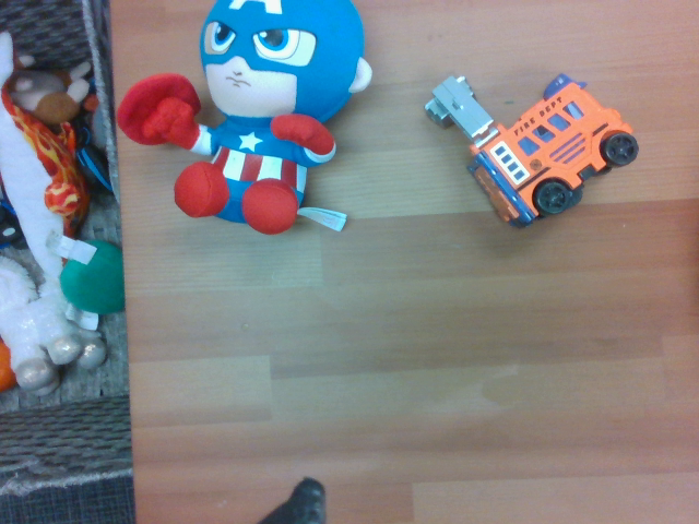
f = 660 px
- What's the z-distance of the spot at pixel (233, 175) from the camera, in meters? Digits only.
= 0.394
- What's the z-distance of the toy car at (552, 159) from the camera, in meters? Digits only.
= 0.375
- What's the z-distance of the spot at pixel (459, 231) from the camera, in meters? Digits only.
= 0.421
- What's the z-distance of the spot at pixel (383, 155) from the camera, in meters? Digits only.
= 0.424
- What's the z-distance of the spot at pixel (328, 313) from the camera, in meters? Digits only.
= 0.423
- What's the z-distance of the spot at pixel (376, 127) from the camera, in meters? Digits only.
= 0.424
